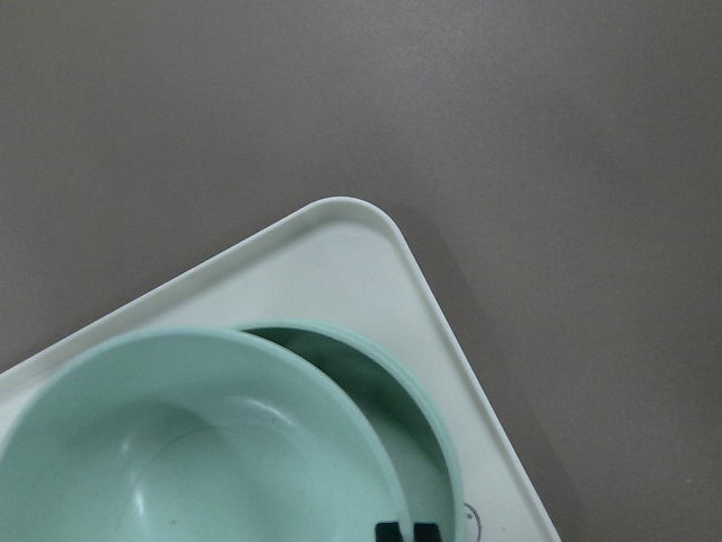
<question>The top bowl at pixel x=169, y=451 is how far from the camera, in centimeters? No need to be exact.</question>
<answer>21 cm.</answer>
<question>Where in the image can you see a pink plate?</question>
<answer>Not in view.</answer>
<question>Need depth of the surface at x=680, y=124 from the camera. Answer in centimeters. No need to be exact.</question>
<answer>24 cm.</answer>
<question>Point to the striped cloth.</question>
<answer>Not found.</answer>
